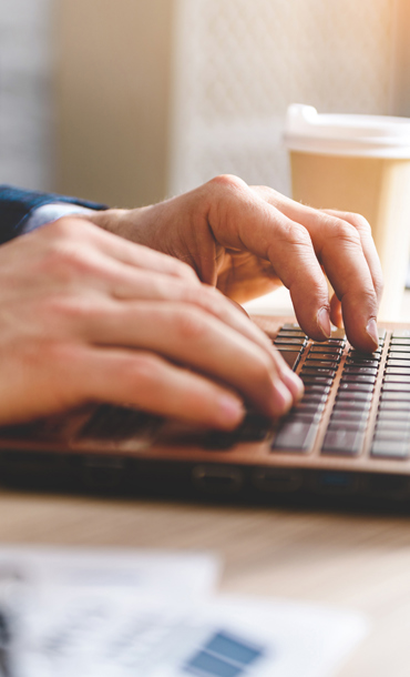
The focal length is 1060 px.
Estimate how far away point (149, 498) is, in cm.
35.3
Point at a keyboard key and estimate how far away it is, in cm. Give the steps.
Pixel: (296, 436)
Endpoints: (273, 443), (317, 431)
Apparent size = sqrt((317 - 273)^2 + (443 - 431)^2) = 46 px
Actual size ≈ 1.5 cm
Depth = focal length * actual size / apparent size = 1060 * 1.5 / 46 = 34.6 cm
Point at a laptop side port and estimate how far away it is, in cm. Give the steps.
Pixel: (217, 478)
Endpoints: (192, 476), (243, 482)
Apparent size = sqrt((243 - 192)^2 + (482 - 476)^2) = 51 px
Actual size ≈ 1.7 cm
Depth = focal length * actual size / apparent size = 1060 * 1.7 / 51 = 35.3 cm
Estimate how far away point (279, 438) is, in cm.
35.0
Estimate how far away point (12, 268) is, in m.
0.403
